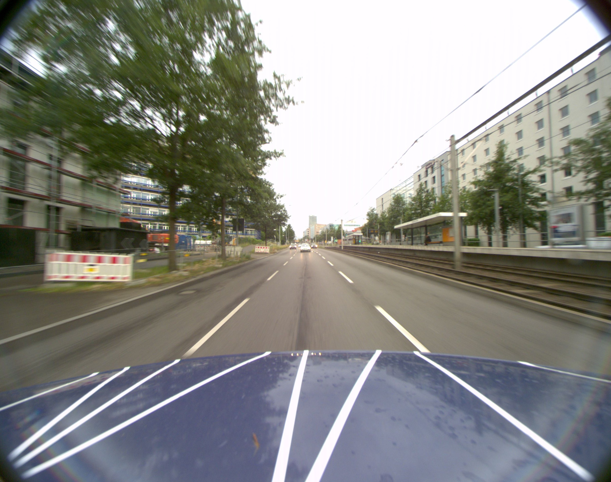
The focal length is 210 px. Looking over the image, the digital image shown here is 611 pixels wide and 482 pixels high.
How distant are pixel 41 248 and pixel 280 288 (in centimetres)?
1683

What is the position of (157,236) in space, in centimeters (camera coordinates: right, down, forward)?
(-1846, -81, 2647)

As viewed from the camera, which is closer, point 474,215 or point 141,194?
point 474,215

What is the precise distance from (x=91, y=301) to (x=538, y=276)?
17124 millimetres

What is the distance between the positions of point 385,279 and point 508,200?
2579 centimetres

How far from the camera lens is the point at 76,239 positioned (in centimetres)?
1362

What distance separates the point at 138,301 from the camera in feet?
21.3

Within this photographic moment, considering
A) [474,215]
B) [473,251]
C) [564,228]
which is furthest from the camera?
[474,215]

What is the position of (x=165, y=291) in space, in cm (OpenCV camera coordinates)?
(-509, 173, 775)

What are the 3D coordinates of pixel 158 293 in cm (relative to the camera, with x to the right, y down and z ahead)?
(-508, 173, 737)

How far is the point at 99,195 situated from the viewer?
681 inches

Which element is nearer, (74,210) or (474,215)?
(74,210)

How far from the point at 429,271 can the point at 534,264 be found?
534 cm

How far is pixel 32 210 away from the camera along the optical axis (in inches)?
515

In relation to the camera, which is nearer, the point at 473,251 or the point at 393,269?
the point at 393,269

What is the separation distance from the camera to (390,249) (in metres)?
32.4

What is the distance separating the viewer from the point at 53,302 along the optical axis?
6.08 m

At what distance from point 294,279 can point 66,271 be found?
11.3 metres

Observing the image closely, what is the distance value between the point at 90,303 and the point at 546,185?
158ft

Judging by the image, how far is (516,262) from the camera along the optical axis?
12.4 m

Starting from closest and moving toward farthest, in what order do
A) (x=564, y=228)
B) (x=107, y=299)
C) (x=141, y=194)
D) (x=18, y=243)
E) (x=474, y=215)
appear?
(x=107, y=299), (x=18, y=243), (x=564, y=228), (x=474, y=215), (x=141, y=194)

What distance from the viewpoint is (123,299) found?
6.64m

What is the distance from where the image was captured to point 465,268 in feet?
40.6
